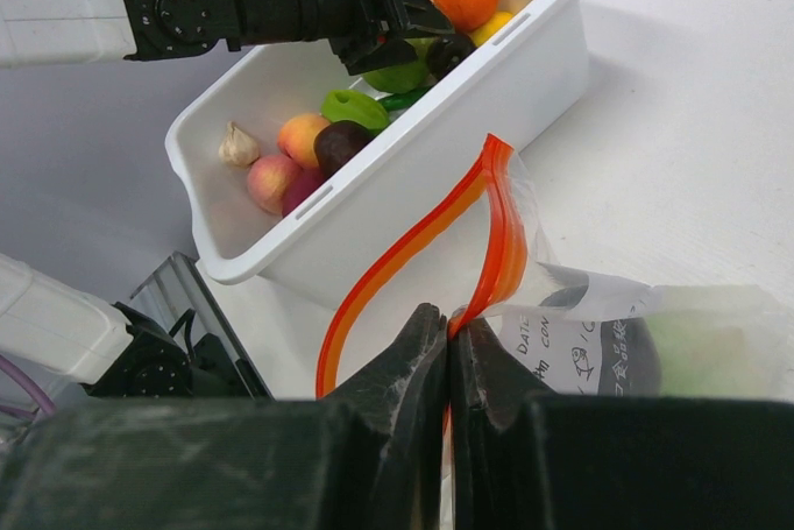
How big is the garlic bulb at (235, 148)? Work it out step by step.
True size ≈ 4.3 cm
Endpoints: (224, 163), (248, 134)
Apparent size = √((248 - 224)² + (163 - 134)²) = 38 px
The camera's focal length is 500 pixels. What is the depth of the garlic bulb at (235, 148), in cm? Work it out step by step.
Depth = focal length · true size / apparent size = 500 · 4.3 / 38 = 56.6 cm
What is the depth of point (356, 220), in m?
0.431
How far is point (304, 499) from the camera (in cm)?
3.4
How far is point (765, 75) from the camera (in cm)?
44.8
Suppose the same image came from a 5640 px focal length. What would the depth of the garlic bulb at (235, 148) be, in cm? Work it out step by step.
Depth = focal length · true size / apparent size = 5640 · 4.3 / 38 = 638.2 cm
